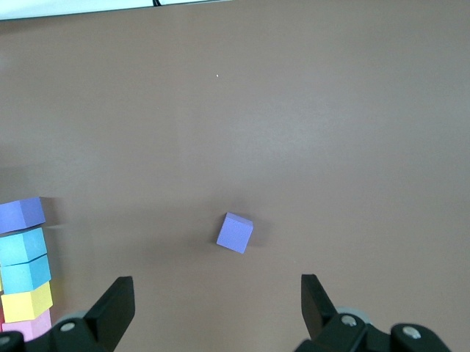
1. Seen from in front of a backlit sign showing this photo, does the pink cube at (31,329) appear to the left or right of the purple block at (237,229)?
left
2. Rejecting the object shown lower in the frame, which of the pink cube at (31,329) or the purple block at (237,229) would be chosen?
the purple block
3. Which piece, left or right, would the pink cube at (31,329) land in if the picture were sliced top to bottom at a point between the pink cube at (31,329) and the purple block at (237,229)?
left
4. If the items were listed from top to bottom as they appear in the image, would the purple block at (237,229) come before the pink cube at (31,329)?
yes
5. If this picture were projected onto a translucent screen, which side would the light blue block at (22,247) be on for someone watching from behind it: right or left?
right
